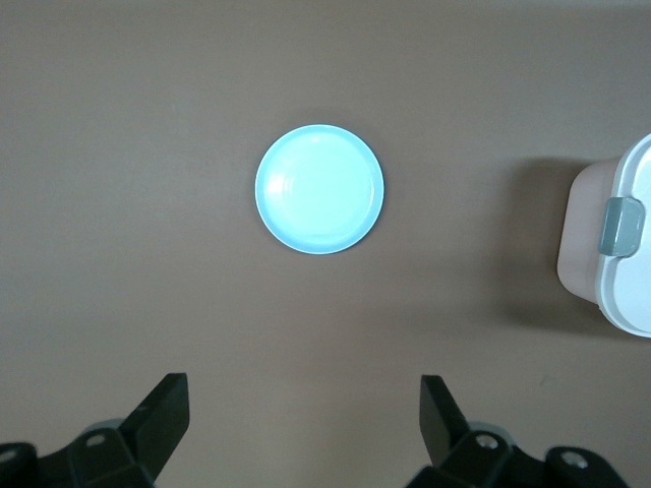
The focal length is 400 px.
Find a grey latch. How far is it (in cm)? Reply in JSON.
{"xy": [622, 227], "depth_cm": 42.8}
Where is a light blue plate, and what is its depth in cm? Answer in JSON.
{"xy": [319, 189], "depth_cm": 58.1}
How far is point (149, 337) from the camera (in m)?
0.610
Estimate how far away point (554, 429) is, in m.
0.614
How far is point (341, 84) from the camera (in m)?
0.573
